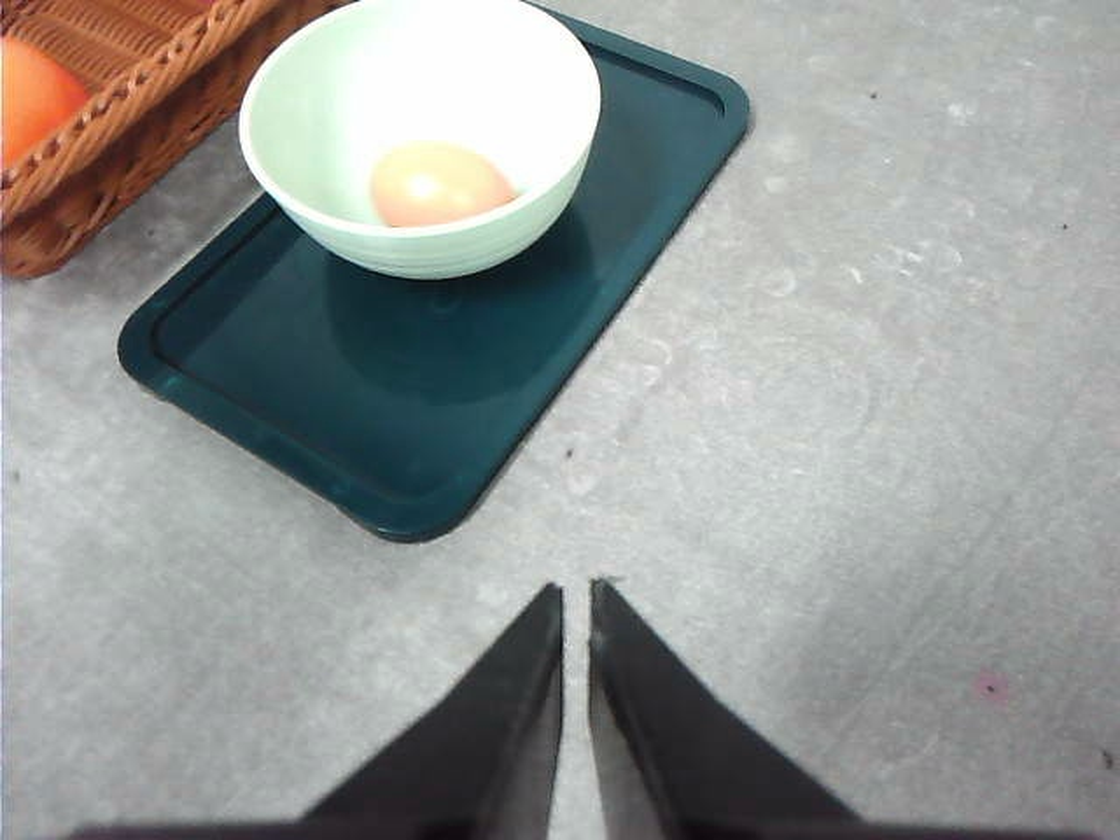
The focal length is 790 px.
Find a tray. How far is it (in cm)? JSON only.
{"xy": [391, 392], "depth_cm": 30.2}
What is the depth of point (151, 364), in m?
0.306
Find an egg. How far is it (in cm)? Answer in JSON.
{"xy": [429, 182], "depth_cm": 30.1}
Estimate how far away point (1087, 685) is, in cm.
25.2
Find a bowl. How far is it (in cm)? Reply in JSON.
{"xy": [492, 77], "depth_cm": 33.2}
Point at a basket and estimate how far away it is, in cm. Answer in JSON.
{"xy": [165, 65], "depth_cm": 30.2}
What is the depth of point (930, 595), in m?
0.267
